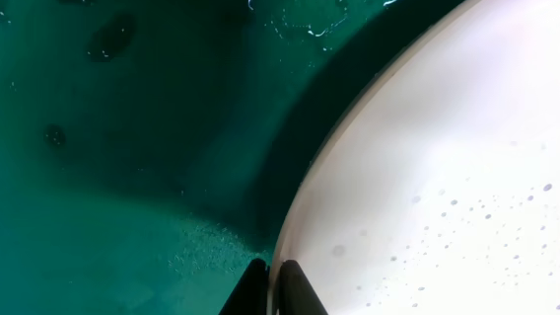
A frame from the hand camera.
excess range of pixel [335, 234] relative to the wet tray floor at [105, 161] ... 2.1 centimetres.
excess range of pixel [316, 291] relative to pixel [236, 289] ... 3.9 centimetres.
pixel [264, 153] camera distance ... 8.8 centimetres.
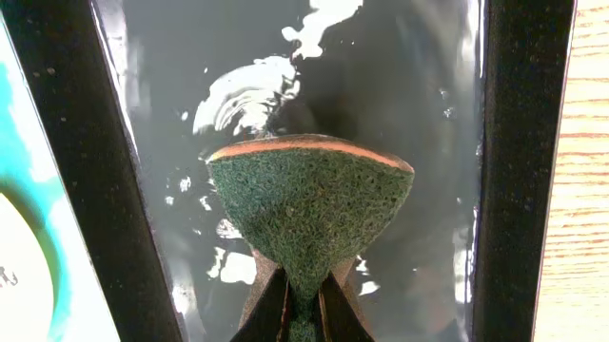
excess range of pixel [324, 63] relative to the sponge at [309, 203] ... 5.7 centimetres.
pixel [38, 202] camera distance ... 16.3 centimetres.
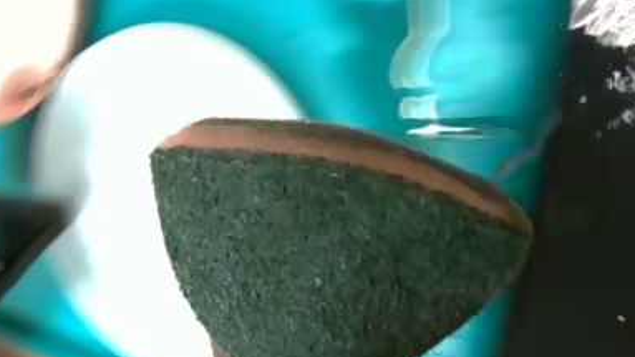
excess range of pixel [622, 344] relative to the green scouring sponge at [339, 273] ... 13.7 centimetres.
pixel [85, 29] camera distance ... 29.6 centimetres.
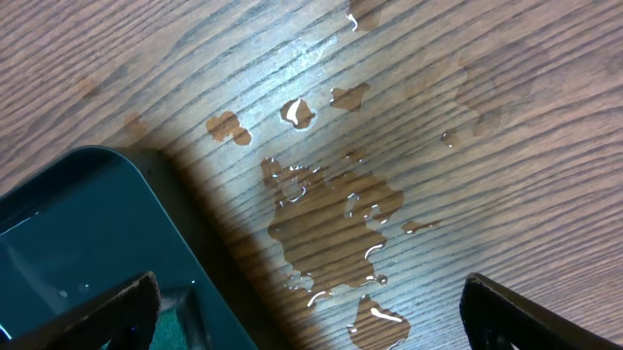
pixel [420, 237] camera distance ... 19.0 centimetres.
